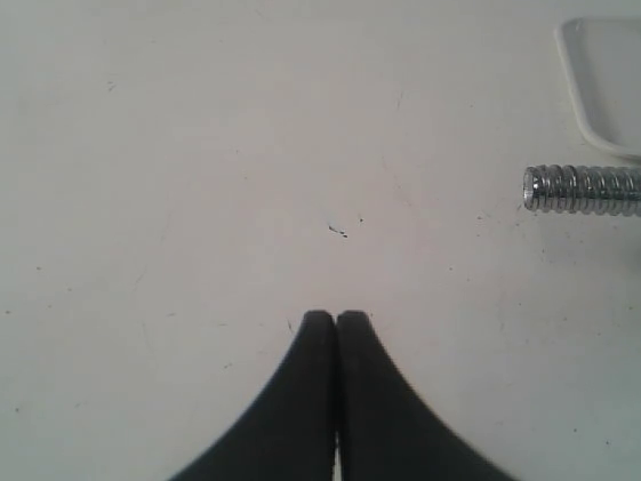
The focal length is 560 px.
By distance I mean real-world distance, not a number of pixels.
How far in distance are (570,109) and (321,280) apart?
0.743 ft

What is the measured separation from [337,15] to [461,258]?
1.011 feet

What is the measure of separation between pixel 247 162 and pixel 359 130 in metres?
0.080

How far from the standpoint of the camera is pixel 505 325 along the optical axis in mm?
266

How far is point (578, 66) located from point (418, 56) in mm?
120

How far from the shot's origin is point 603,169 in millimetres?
265

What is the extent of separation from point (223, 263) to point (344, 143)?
125mm

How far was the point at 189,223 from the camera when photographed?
1.069ft

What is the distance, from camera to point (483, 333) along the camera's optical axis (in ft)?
0.866

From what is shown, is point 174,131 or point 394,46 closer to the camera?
point 174,131

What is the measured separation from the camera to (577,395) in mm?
241

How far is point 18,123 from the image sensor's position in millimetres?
411

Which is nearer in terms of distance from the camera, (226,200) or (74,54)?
(226,200)

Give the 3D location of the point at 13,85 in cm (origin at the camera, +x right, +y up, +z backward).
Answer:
(-24.8, 12.6, -45.4)

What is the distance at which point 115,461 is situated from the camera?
23.1 cm

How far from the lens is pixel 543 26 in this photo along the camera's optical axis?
466mm

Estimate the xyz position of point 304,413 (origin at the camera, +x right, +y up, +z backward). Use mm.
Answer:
(-2, -24, -80)

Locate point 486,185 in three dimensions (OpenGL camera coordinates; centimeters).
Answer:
(10.0, 3.3, -33.6)

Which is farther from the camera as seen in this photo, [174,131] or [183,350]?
[174,131]

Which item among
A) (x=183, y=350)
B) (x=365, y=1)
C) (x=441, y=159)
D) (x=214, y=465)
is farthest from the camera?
(x=365, y=1)

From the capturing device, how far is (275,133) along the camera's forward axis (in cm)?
38.7

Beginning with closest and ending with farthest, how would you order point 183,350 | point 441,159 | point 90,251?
1. point 183,350
2. point 90,251
3. point 441,159

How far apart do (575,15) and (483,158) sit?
221 millimetres
